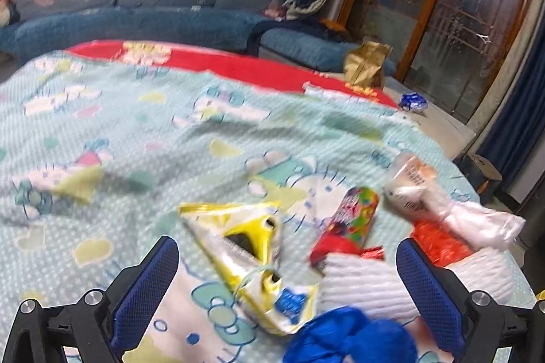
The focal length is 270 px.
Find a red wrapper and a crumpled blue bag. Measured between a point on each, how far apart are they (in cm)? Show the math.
Red wrapper: at (346, 225), depth ≈ 20.5 cm
Crumpled blue bag: at (350, 357), depth ≈ 11.5 cm
Difference in the image plane ≈ 5.7 cm
Depth difference = 20.5 − 11.5 = 9.0 cm
Total distance = √(difference in the image plane² + depth difference²) = √(5.7² + 9.0²) = 10.7 cm
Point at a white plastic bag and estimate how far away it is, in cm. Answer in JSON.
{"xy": [454, 212], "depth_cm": 24.0}
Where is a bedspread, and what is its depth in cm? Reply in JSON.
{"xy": [69, 141], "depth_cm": 21.2}
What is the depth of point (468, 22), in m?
1.73
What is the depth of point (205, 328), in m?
0.13
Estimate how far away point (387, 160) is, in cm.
31.6
